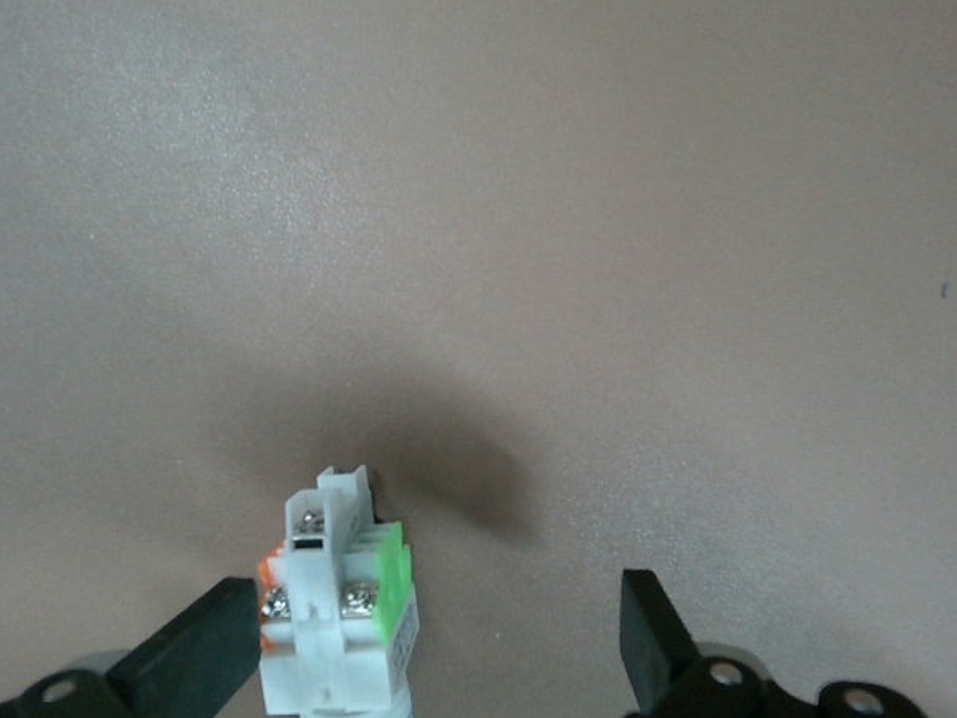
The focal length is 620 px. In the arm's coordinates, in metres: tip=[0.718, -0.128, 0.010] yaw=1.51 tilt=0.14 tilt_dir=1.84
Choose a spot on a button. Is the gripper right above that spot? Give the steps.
Button: at (339, 605)
Going straight down, the gripper lands at: (435, 582)
Offset right in the image: about -0.024 m
Offset up in the image: about 0.011 m, after correcting for the viewing angle (in raw pixels, the point is below the landing spot)
Image right, in the arm's axes = (cos(yaw), sin(yaw)) = (cos(1.51), sin(1.51)) = (0.061, 0.998)
Image up, in the arm's axes = (-sin(yaw), cos(yaw)) = (-0.998, 0.061)
Move = offset right * image right + offset up * image up = -0.024 * (0.061, 0.998) + 0.011 * (-0.998, 0.061) = (-0.012, -0.023) m
Target = tip + move = (0.718, -0.128) + (-0.012, -0.023) = (0.706, -0.151) m
Length of the move = sqrt((-0.012)^2 + (-0.023)^2) = 0.026 m
Lined up (within 0.02 m)? 0.026 >= 0.02, so no
